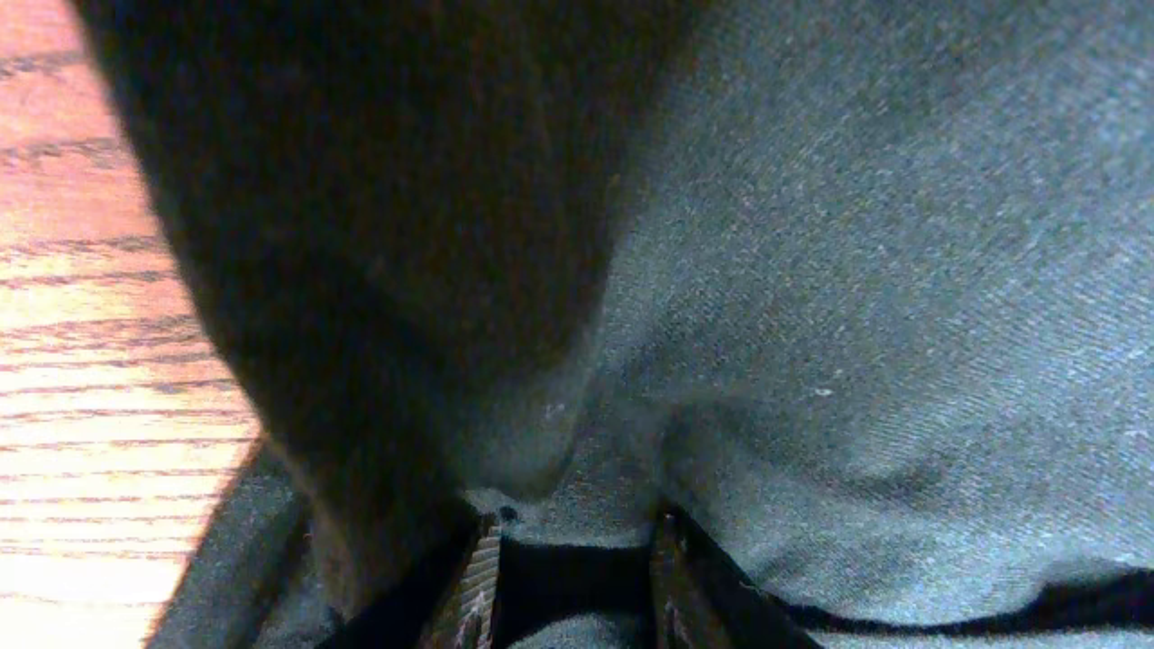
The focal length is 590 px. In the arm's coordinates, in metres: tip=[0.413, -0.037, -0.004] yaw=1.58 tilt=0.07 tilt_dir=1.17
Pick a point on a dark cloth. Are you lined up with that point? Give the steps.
Dark cloth: at (718, 244)
Going straight down, the gripper lands at: (574, 532)
Error right in the picture ~ 0.017 m
Error up in the picture ~ 0.049 m
Picture right, in the arm's axes = (cos(yaw), sin(yaw)) = (cos(1.58), sin(1.58)) = (-0.009, 1.000)
Picture up, in the arm's axes = (-sin(yaw), cos(yaw)) = (-1.000, -0.009)
Move = error right * picture right + error up * picture up = 0.017 * (-0.009, 1.000) + 0.049 * (-1.000, -0.009) = (-0.049, 0.017) m
New position = tip + move = (0.413, -0.037) + (-0.049, 0.017) = (0.364, -0.020) m
Length of the move = sqrt((-0.049)**2 + 0.017**2) = 0.052 m
Lined up (within 0.02 m)? 0.052 >= 0.02, so no
